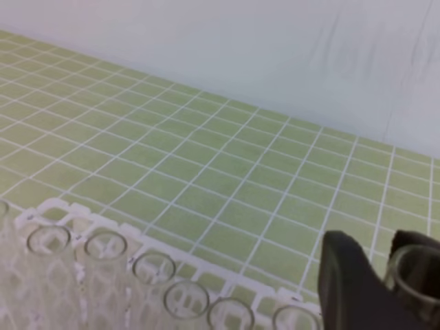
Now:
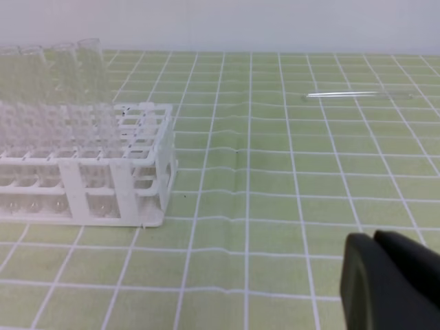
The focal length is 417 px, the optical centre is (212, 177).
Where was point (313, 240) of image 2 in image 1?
out of view
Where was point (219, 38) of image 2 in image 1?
[429, 140]
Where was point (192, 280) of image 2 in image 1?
out of view
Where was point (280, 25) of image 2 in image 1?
out of view
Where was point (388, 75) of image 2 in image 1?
out of view
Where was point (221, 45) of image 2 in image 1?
[428, 148]
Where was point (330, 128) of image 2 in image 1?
out of view
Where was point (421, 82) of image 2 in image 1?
out of view
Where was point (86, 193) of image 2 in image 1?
out of view
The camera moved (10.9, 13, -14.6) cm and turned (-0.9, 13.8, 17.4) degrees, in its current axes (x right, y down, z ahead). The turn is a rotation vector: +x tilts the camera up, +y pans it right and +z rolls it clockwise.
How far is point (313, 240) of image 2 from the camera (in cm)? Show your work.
In image 1: out of view, so can't triangulate
Estimated depth ≈ 34.4 cm
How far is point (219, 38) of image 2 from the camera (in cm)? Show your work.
In image 1: (429, 140)
Lens distortion: small
Without the rotation = (429, 140) rotated by (0.9, -13.8, -17.4) degrees = (296, 93)
Shift in x = 296 - 219 = 77 px
Pixels from centre = 296 - 212 = 84 px
Depth = (focal length * move right - pixels from centre * move ahead) / shift = (417 * 10.9 - 84 * (-14.6)) / 77 = (4545.3 - (-1226.4)) / 77 = 5771.7 / 77 = 75.0 cm
